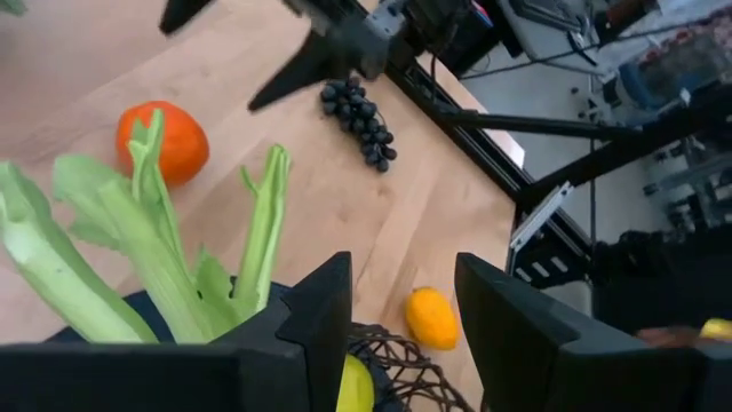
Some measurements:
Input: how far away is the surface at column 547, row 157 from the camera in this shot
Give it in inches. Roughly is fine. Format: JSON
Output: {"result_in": 121}
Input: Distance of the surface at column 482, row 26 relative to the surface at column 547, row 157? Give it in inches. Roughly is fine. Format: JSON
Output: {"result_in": 69}
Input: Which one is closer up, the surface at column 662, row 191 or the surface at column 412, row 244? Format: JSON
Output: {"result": "surface at column 412, row 244"}
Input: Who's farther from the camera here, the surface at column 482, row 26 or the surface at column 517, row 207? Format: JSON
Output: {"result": "surface at column 482, row 26"}
